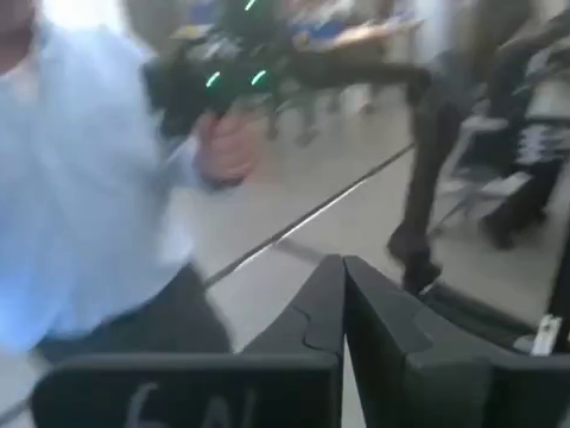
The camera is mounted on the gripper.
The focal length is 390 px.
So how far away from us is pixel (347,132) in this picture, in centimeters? 429.2 cm
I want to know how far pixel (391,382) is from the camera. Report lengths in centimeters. 6.0 cm
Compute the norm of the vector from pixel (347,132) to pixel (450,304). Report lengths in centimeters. 371.4 cm
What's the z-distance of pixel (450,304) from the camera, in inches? 29.9 in
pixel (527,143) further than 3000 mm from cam nope
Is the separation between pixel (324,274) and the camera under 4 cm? nope
